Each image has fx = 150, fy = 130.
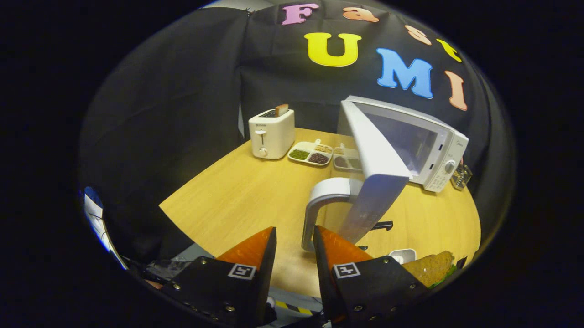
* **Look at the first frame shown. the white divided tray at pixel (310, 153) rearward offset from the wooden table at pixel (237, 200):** 0.198 metres
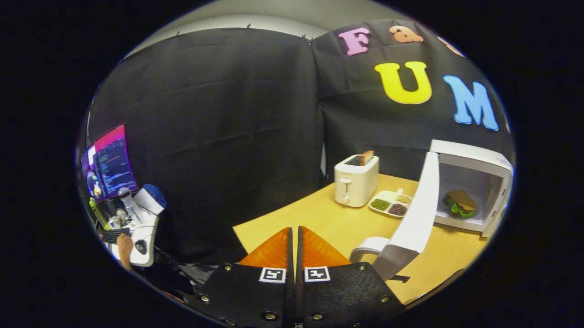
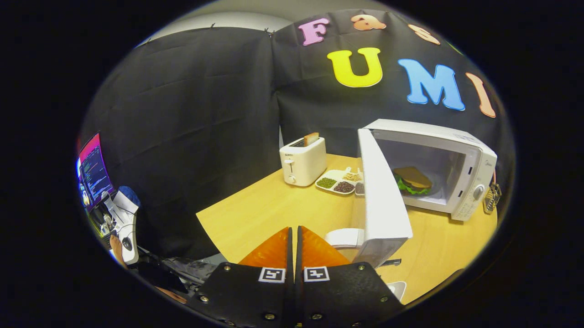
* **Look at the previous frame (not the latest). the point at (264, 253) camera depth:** 0.092 metres
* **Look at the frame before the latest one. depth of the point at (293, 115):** 0.870 metres
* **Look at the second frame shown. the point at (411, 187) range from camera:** 0.539 metres
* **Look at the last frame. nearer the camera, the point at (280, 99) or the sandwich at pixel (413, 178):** The sandwich at pixel (413, 178)
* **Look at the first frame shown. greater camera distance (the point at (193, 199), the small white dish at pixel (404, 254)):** The point at (193, 199)
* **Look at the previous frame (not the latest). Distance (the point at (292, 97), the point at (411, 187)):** 0.880 metres
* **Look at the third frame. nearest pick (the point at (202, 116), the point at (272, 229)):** The point at (272, 229)
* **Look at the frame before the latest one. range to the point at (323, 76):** 0.890 metres
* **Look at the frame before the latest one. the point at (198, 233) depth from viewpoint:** 0.680 metres
